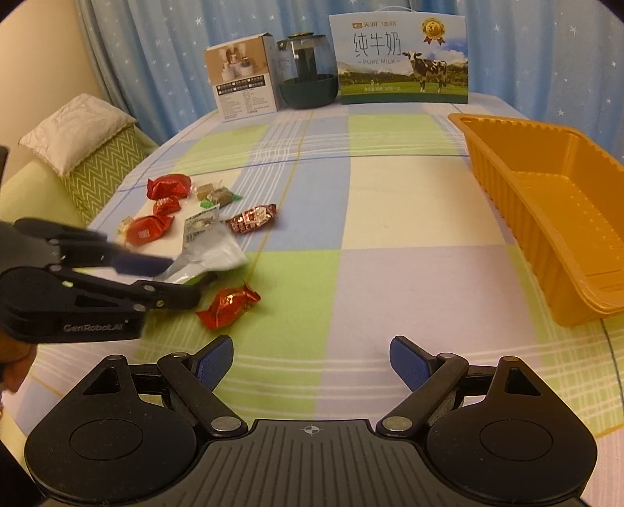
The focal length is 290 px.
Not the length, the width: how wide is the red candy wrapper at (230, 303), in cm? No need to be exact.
about 2 cm
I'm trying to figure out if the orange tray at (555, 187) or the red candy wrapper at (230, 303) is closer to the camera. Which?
the red candy wrapper
